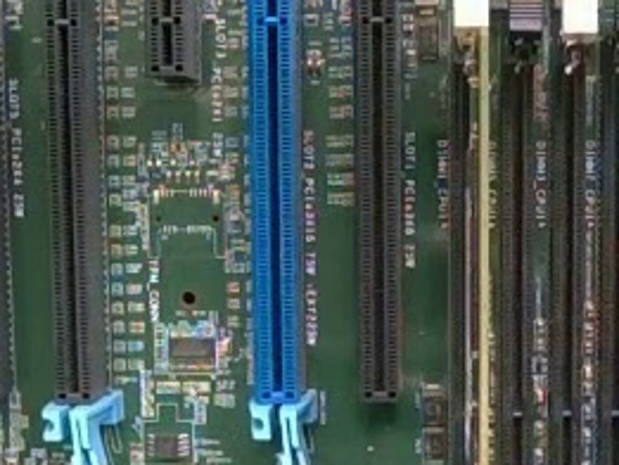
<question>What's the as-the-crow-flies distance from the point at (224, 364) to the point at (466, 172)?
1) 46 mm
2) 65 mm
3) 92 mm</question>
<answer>2</answer>
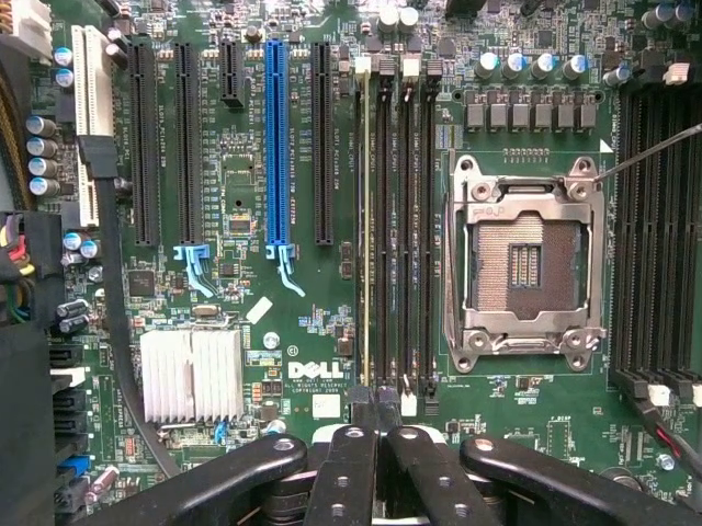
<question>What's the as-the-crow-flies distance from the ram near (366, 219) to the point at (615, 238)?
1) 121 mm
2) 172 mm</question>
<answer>1</answer>
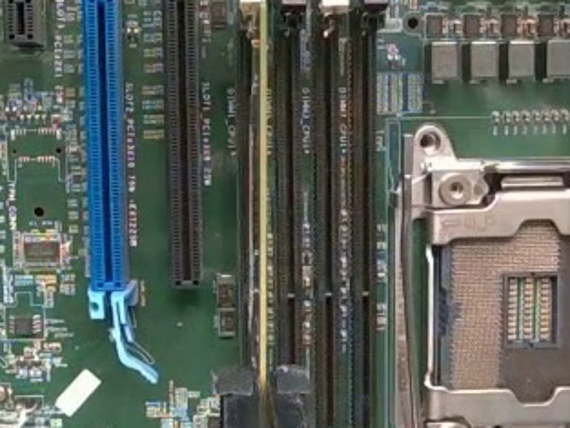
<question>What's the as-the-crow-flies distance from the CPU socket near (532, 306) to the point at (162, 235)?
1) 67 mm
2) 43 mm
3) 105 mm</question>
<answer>3</answer>
